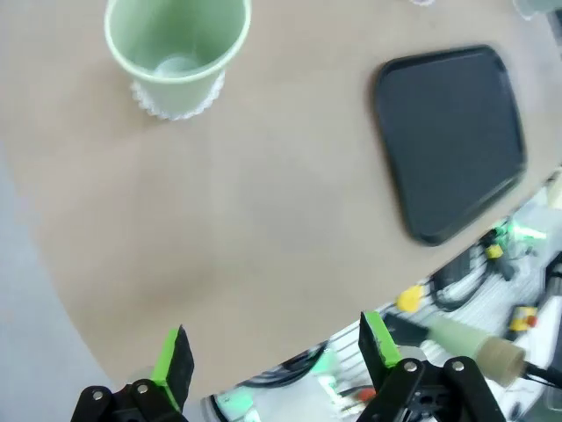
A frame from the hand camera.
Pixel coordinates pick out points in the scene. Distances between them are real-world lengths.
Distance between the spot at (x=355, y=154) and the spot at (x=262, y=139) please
around 0.113 metres

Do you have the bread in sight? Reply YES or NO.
NO

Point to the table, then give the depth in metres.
(x=262, y=221), 0.332 metres

